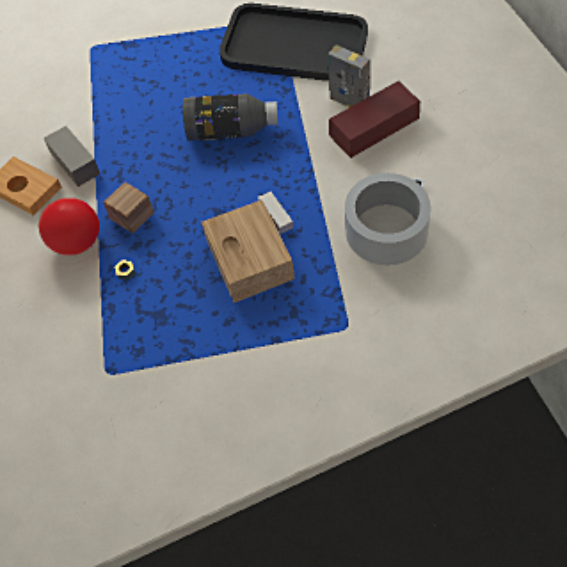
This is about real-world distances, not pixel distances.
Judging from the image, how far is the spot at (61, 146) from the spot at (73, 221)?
approximately 147 millimetres

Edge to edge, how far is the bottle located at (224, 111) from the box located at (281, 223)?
approximately 90 millimetres

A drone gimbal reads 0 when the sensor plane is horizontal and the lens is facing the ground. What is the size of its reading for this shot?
approximately 31°

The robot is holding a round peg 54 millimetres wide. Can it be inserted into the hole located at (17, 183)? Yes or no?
no

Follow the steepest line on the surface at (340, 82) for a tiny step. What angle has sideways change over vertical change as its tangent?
approximately 0°

